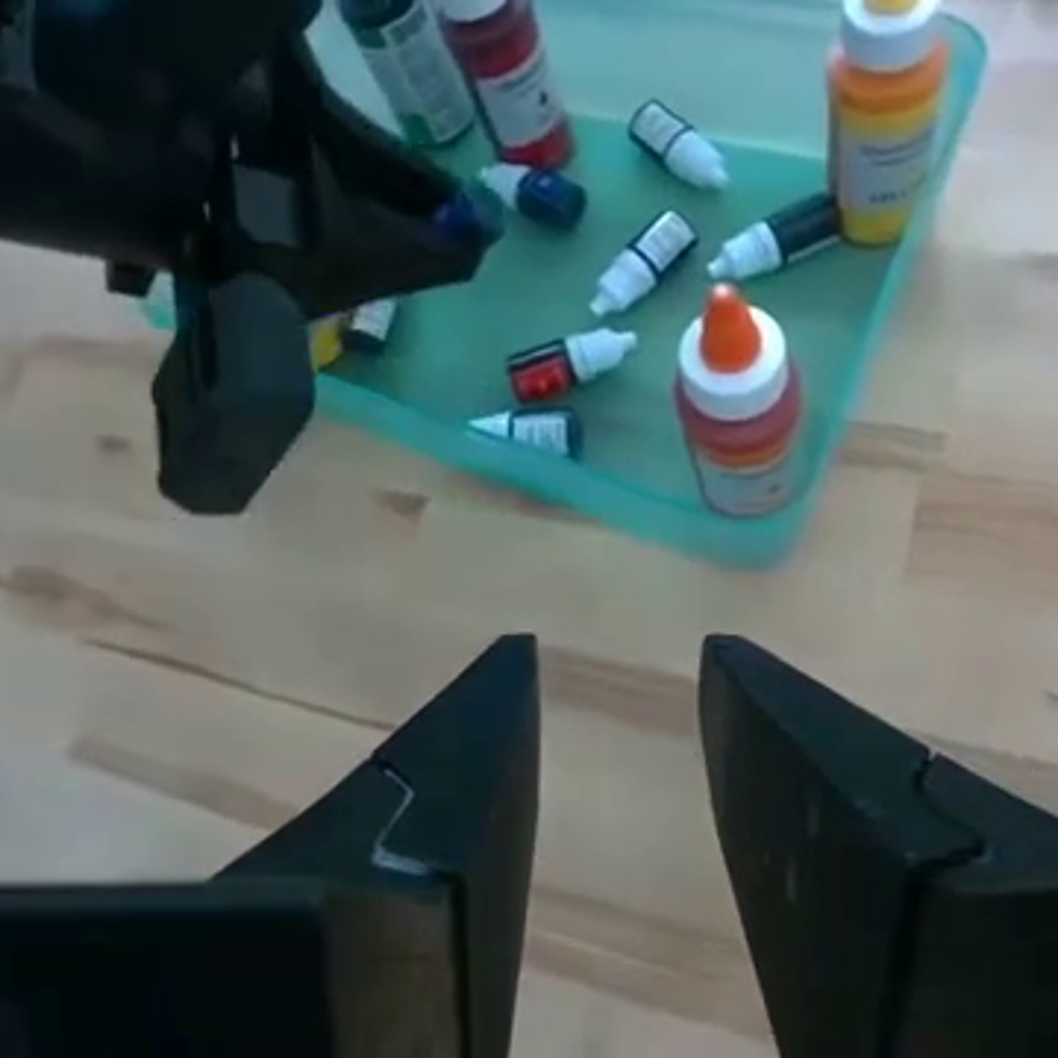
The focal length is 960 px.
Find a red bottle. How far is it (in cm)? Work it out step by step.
Pixel: (524, 72)
Opposite edges: (474, 92), (549, 67)
Span in the image = sqrt((549 - 474)^2 + (92 - 67)^2) = 79 px
Actual span: about 3.0 cm
Depth = focal length * actual span / span in the image = 960 * 3.0 / 79 = 36.5 cm
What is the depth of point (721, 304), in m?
0.226
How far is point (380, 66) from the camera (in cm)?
38.5
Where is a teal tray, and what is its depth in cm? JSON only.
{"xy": [412, 395], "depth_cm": 38.2}
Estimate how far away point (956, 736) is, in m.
0.286
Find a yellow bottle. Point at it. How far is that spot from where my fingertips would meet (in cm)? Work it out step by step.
Where the fingertips would meet: at (638, 688), depth: about 10.9 cm
Yellow bottle: at (889, 63), depth: about 27.4 cm
Ahead = object depth - fingertip depth = 27.4 - 10.9 = 16.5 cm
Right of the fingertips: about 8.9 cm
Down from the fingertips: about -15.2 cm
Total distance = sqrt(ahead^2 + right^2 + down^2) = sqrt(16.5^2 + 8.9^2 + (-15.2)^2) = 24.1 cm
